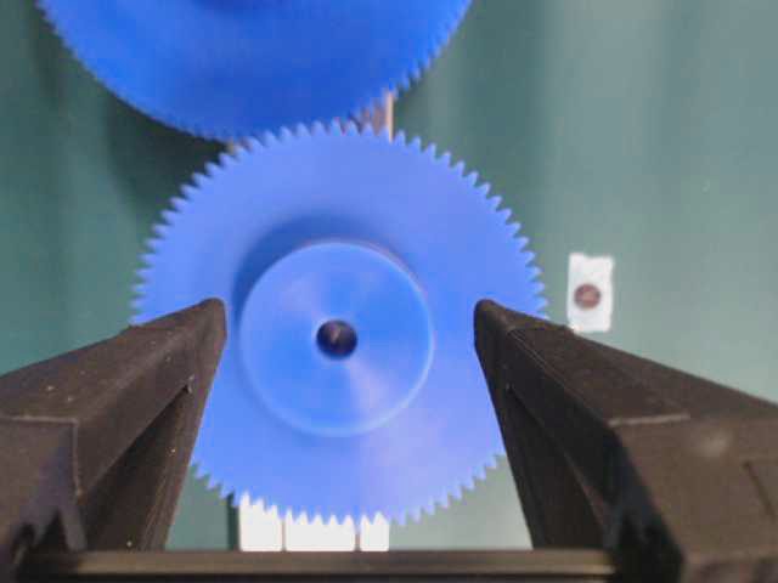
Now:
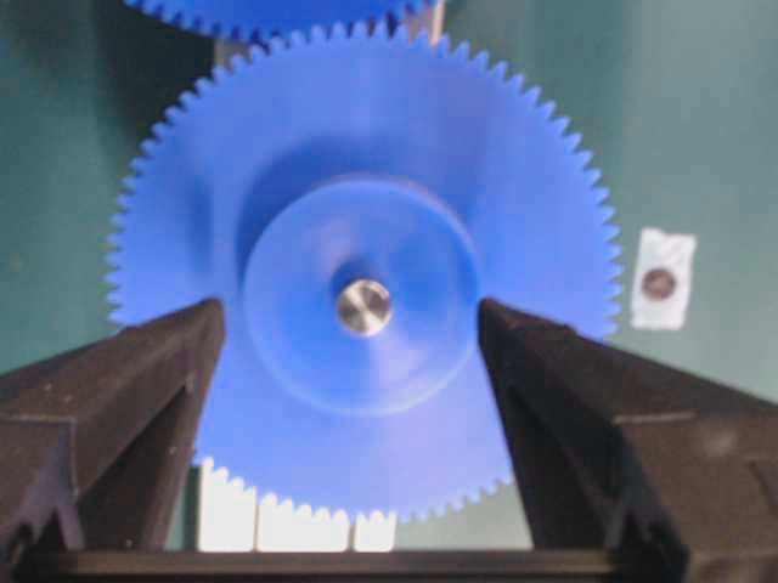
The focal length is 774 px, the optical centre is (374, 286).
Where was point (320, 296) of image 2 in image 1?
[303, 336]
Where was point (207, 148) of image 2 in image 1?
[213, 222]
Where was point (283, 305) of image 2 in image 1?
[276, 342]
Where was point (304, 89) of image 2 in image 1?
[286, 174]
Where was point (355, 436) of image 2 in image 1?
[338, 444]
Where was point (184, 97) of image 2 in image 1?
[193, 184]
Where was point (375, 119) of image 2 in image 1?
[342, 195]
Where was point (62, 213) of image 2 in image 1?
[93, 268]
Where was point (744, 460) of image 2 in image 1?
on the gripper
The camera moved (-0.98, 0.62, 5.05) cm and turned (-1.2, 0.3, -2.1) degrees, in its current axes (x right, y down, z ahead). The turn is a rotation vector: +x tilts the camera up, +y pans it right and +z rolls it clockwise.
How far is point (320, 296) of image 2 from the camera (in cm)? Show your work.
Match in image 1: (303, 336)
Lens distortion: small
Corrected for the turn = (303, 336) rotated by (1.2, -0.3, 2.1) degrees = (298, 317)
Disparity in x = 298 - 320 = -22 px
Pixels from centre = 298 - 374 = -76 px
Depth = (focal length * move right - pixels from centre * move ahead) / disparity = (774 * (-0.98) - (-76) * 5.05) / (-22) = (-758.52 - (-383.8)) / (-22) = -374.72 / (-22) = 17.0 cm
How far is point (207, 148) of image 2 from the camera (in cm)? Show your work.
Match in image 1: (213, 222)
Lens distortion: small
Corrected for the turn = (213, 222) rotated by (1.2, -0.3, 2.1) degrees = (211, 200)
Disparity in y = 200 - 148 = 52 px
Pixels from centre = 200 - 286 = -86 px
Depth = (focal length * move down - pixels from centre * move ahead) / disparity = (774 * 0.62 - (-86) * 5.05) / 52 = (479.88 - (-434.3)) / 52 = 914.18 / 52 = 17.6 cm
